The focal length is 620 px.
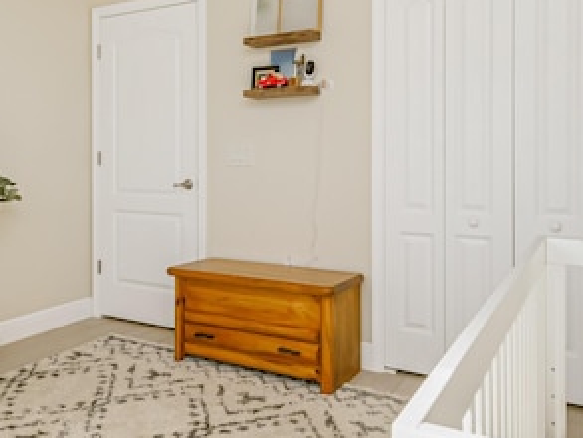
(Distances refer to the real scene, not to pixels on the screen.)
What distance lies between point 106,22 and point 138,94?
0.55m

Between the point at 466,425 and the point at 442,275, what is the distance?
234 centimetres

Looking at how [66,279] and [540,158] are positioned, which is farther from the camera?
[66,279]

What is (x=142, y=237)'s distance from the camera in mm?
3925

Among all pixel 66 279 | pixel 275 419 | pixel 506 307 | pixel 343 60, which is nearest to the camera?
pixel 506 307

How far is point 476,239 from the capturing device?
3025 millimetres

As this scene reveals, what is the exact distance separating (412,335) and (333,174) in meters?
0.89

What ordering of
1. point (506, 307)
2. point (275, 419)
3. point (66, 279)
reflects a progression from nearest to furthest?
point (506, 307), point (275, 419), point (66, 279)

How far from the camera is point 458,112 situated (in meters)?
3.00

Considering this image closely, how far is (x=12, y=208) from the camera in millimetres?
3552

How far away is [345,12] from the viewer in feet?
10.5

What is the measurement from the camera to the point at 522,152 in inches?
114

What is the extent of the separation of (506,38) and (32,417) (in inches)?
103

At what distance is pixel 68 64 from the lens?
12.5ft

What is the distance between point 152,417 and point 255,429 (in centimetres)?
44

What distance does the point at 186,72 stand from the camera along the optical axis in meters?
3.67

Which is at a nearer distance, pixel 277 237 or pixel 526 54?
pixel 526 54

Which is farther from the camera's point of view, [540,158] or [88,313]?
[88,313]

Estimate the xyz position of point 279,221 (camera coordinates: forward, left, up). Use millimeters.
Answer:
(3490, 76, -9)

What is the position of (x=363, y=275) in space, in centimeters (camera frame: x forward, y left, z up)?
(327, -35, -28)

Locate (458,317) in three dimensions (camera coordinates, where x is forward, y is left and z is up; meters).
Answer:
(3.11, -0.77, -0.45)

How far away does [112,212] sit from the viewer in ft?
13.2

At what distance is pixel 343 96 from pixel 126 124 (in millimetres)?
1481
